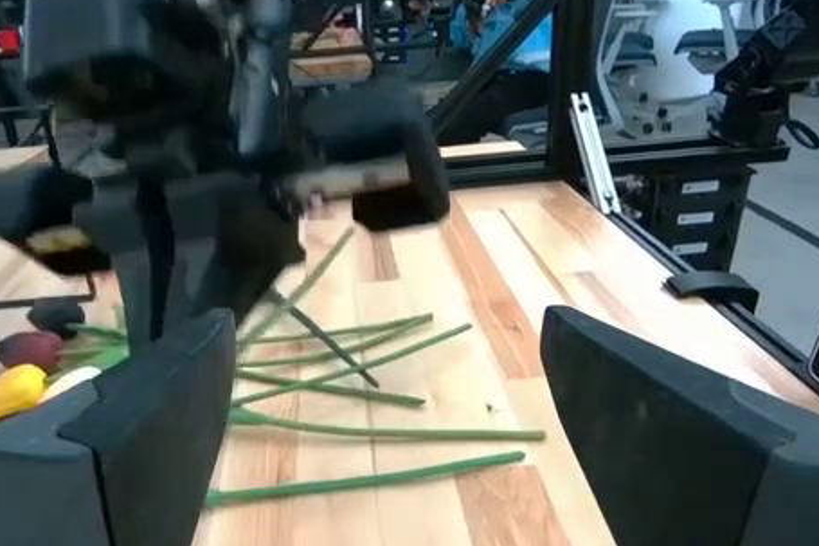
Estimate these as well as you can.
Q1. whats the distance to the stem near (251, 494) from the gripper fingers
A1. about 25.2 centimeters

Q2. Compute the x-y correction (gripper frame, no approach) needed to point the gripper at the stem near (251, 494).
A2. 6.0 centimeters to the left, then 18.9 centimeters down

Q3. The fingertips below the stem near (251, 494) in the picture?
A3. no

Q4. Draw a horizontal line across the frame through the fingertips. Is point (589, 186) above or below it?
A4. above

